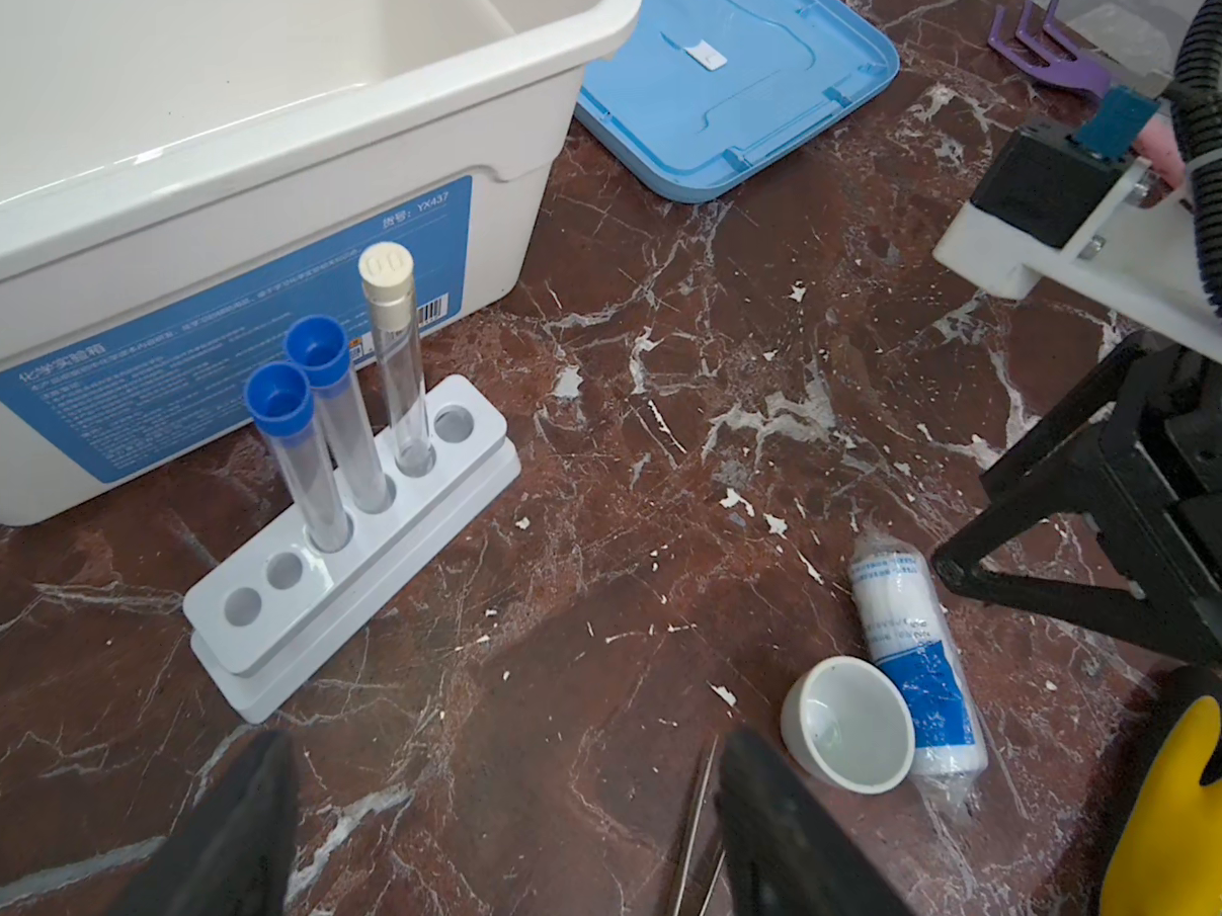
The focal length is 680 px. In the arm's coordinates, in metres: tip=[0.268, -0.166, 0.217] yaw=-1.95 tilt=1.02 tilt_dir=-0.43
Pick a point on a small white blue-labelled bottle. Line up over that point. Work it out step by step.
Small white blue-labelled bottle: at (901, 613)
Where the gripper would land: (460, 813)
Error right in the picture ≈ 0.187 m
Error up in the picture ≈ 0.068 m
Picture right, in the arm's axes = (cos(yaw), sin(yaw)) = (cos(-1.95), sin(-1.95)) = (-0.370, -0.929)
Picture up, in the arm's axes = (-sin(yaw), cos(yaw)) = (0.929, -0.370)
Move = error right * picture right + error up * picture up = 0.187 * (-0.370, -0.929) + 0.068 * (0.929, -0.370) = (-0.006, -0.199) m
Goal = tip + move = (0.268, -0.166) + (-0.006, -0.199) = (0.262, -0.365) m
Length of the move = sqrt((-0.006)^2 + (-0.199)^2) = 0.199 m
Lined up already (within 0.02 m)? 0.199 >= 0.02, so no
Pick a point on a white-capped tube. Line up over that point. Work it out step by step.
White-capped tube: at (388, 259)
Where the gripper would land: (460, 813)
Error right in the picture ≈ -0.029 m
Error up in the picture ≈ 0.122 m
Picture right, in the arm's axes = (cos(yaw), sin(yaw)) = (cos(-1.95), sin(-1.95)) = (-0.370, -0.929)
Picture up, in the arm's axes = (-sin(yaw), cos(yaw)) = (0.929, -0.370)
Move = error right * picture right + error up * picture up = -0.029 * (-0.370, -0.929) + 0.122 * (0.929, -0.370) = (0.124, -0.018) m
Goal = tip + move = (0.268, -0.166) + (0.124, -0.018) = (0.392, -0.184) m
Length of the move = sqrt(0.124^2 + (-0.018)^2) = 0.125 m
Lined up already (within 0.02 m)? 0.125 >= 0.02, so no
